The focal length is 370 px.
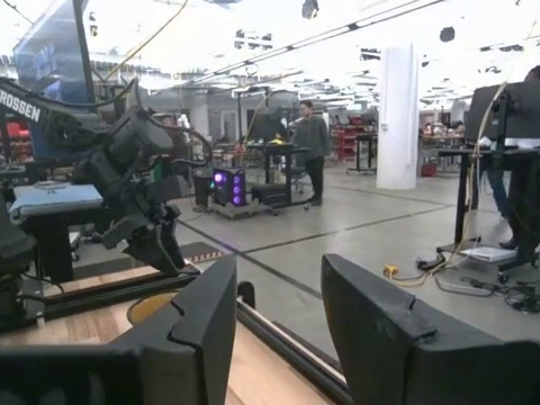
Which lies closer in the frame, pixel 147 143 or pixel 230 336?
pixel 230 336

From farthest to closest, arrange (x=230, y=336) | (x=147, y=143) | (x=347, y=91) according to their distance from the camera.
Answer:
1. (x=347, y=91)
2. (x=147, y=143)
3. (x=230, y=336)

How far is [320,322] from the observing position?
8.020 ft

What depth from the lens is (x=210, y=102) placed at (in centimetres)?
614.0

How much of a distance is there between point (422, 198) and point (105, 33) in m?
5.383

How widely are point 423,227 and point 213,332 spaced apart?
4921 millimetres

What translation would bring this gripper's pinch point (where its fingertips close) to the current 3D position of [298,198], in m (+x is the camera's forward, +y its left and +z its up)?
(5.604, -0.431, 0.080)

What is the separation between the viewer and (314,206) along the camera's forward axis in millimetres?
5623

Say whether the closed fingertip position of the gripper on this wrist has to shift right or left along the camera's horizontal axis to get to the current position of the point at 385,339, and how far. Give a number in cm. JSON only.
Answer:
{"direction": "right", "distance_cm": 1.9}

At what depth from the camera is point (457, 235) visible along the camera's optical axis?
12.045ft

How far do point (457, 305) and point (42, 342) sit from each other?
2.750 metres

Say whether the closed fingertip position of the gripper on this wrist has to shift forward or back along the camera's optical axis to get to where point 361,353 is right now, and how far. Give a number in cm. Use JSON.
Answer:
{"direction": "back", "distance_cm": 2.9}

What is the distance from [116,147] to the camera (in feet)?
1.617

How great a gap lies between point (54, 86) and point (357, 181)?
255.23 inches

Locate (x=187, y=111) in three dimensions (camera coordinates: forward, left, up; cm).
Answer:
(607.4, 139.5, 152.4)

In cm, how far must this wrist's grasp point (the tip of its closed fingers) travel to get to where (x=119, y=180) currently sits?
45.0

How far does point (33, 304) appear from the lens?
65.6 cm

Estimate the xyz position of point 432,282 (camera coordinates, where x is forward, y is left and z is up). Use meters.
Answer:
(3.058, -1.317, -0.654)

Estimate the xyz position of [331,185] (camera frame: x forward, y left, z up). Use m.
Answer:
(7.002, -1.143, 0.329)

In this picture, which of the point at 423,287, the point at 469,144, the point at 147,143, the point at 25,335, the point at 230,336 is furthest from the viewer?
the point at 469,144

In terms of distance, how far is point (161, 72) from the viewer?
18.952 feet

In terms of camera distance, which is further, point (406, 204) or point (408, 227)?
point (406, 204)

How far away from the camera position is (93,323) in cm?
64.7

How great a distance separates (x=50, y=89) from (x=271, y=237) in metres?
3.315

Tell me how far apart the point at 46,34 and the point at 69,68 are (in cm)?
17.4

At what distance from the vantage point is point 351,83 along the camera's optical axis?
6.765 meters
